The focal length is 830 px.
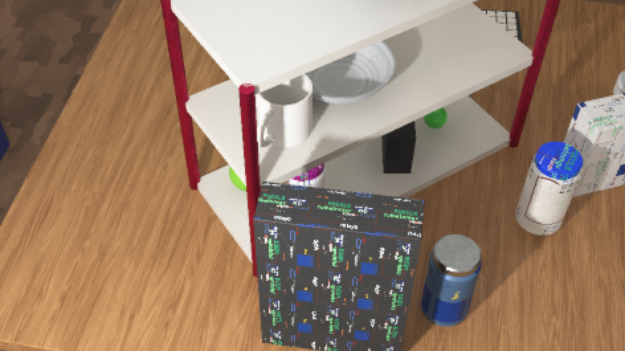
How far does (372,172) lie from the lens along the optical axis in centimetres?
136.9

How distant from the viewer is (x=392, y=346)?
1125 millimetres

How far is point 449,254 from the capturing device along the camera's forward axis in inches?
43.50

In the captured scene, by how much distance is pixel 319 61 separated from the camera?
101.4cm

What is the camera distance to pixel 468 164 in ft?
4.59

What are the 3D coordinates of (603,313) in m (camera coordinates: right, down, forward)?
(0.425, 0.202, 1.210)

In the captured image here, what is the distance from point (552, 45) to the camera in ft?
5.29

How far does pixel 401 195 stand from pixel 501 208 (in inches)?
6.36

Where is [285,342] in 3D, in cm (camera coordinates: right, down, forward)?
(-3.8, 23.6, 115.9)

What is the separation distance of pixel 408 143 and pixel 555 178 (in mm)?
234

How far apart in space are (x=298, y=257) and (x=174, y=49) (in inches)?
13.77

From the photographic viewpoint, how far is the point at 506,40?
4.319 feet

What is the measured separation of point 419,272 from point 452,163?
0.729ft

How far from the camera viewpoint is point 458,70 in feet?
4.16
